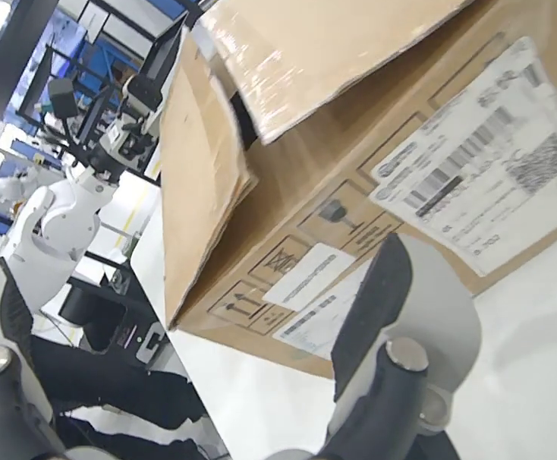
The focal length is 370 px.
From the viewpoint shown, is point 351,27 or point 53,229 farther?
point 53,229

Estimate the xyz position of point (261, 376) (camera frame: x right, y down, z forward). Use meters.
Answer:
(-0.020, 0.155, 0.383)

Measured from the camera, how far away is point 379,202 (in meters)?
0.20

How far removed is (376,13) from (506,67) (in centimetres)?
6.0

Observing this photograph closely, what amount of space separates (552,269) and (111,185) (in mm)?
489

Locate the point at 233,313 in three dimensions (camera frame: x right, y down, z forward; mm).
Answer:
(-29, 54, 226)

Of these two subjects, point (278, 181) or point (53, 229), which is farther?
point (53, 229)

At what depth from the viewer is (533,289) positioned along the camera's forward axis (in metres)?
0.25

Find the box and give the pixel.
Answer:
(376, 71)

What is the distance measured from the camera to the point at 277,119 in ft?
0.55

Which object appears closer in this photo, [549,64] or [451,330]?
[451,330]

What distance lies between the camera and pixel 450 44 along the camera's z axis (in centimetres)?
15.7

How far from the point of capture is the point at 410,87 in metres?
0.16

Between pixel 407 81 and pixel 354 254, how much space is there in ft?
0.32

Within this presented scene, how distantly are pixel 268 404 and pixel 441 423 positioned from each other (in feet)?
1.02

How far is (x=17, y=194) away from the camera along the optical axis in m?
1.54

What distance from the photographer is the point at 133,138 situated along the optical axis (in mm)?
476

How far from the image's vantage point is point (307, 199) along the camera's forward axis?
0.603 ft
